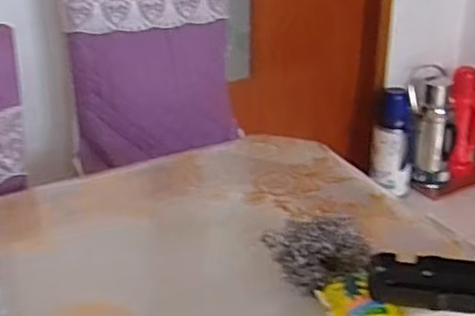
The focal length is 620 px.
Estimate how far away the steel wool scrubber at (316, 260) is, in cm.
60.4
